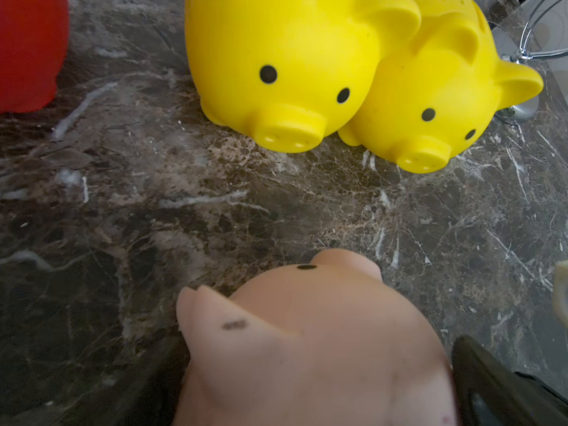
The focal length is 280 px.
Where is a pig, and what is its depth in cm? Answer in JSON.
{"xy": [291, 28], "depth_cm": 10.9}
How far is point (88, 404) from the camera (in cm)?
11.5
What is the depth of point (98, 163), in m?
0.142
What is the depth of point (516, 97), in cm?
17.2
